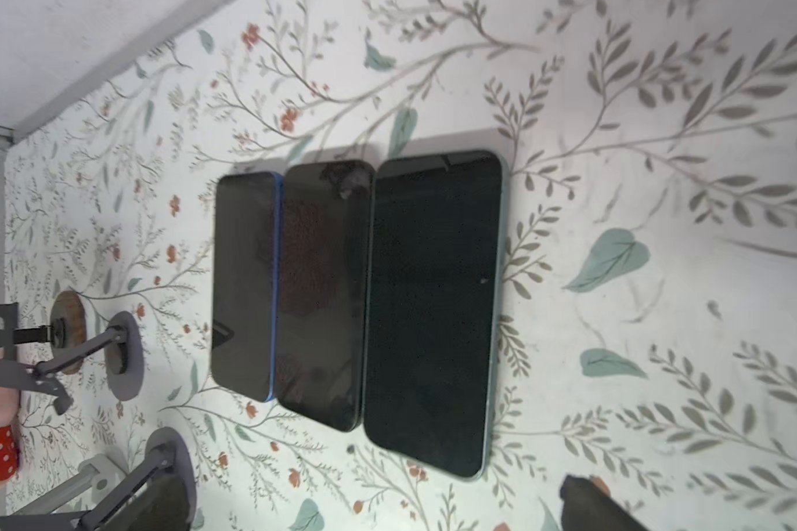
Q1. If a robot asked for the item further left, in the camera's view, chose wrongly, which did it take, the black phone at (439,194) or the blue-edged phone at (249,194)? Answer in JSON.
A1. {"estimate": "the black phone"}

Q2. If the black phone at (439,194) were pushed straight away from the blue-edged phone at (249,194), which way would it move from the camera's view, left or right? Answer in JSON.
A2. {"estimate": "right"}

